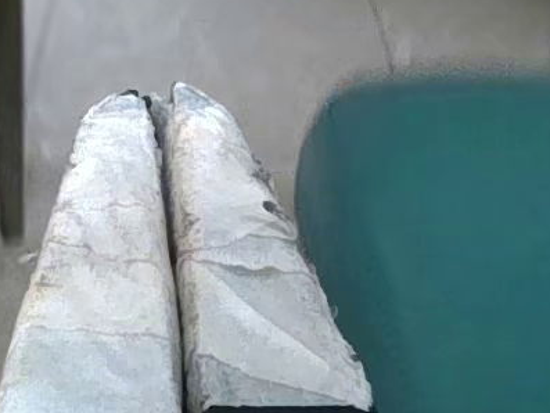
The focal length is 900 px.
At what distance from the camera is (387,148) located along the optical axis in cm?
38.8

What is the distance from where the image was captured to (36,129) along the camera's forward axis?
1301mm

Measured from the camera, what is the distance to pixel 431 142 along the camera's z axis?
0.39 m

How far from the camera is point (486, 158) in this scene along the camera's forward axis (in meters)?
0.38

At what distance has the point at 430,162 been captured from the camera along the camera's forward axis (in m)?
0.38

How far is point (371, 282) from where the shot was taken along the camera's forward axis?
34.1 centimetres

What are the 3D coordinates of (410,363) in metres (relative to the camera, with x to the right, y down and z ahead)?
(0.042, 0.050, 0.307)

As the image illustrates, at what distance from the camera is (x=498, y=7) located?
1801mm

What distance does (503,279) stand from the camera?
0.33 m

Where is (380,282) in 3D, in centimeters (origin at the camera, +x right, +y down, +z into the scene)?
(3.5, 2.7, 33.7)

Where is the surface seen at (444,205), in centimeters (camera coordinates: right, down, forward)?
(6.1, -0.1, 35.8)

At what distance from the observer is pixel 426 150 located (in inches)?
15.18
